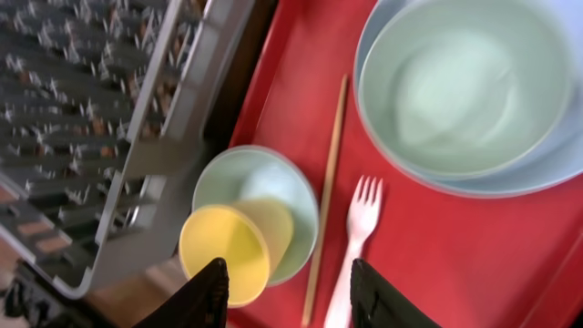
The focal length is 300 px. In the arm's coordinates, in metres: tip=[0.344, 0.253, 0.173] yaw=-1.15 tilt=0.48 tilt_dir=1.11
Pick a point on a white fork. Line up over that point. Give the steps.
White fork: pixel (365, 204)
Spot straight below the gripper: (352, 190)
Offset right in the image ≈ 0.012 m
Offset up in the image ≈ -0.011 m
Image right, in the arm's axes = (cos(yaw), sin(yaw)) = (cos(-1.15), sin(-1.15)) = (0.408, -0.913)
Image up, in the arm's axes = (-sin(yaw), cos(yaw)) = (0.913, 0.408)
Move = offset right × image right + offset up × image up = 0.012 × (0.408, -0.913) + (-0.011) × (0.913, 0.408) = (-0.005, -0.015) m
Goal = tip + move = (0.344, 0.253) + (-0.005, -0.015) = (0.339, 0.238) m
Distance to move = √((-0.005)² + (-0.015)²) = 0.016 m
Lined up before the move (within 0.02 m)? 0.016 < 0.02, so yes
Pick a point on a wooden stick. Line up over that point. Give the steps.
Wooden stick: pixel (337, 132)
Spot straight below the gripper: (352, 190)
Offset right in the image ≈ -0.014 m
Offset up in the image ≈ 0.052 m
Image right, in the arm's axes = (cos(yaw), sin(yaw)) = (cos(-1.15), sin(-1.15)) = (0.408, -0.913)
Image up, in the arm's axes = (-sin(yaw), cos(yaw)) = (0.913, 0.408)
Move = offset right × image right + offset up × image up = -0.014 × (0.408, -0.913) + 0.052 × (0.913, 0.408) = (0.042, 0.034) m
Goal = tip + move = (0.344, 0.253) + (0.042, 0.034) = (0.386, 0.287) m
Distance to move = √(0.042² + 0.034²) = 0.054 m
Lined up before the move (within 0.02 m)? 0.054 ≥ 0.02, so no
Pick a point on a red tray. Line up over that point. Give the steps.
Red tray: pixel (480, 258)
Spot straight below the gripper: (352, 190)
Offset right in the image ≈ 0.102 m
Offset up in the image ≈ -0.049 m
Image right, in the arm's axes = (cos(yaw), sin(yaw)) = (cos(-1.15), sin(-1.15)) = (0.408, -0.913)
Image up, in the arm's axes = (-sin(yaw), cos(yaw)) = (0.913, 0.408)
Move = offset right × image right + offset up × image up = 0.102 × (0.408, -0.913) + (-0.049) × (0.913, 0.408) = (-0.003, -0.113) m
Goal = tip + move = (0.344, 0.253) + (-0.003, -0.113) = (0.341, 0.140) m
Distance to move = √((-0.003)² + (-0.113)²) = 0.113 m
Lined up before the move (within 0.02 m)? 0.113 ≥ 0.02, so no
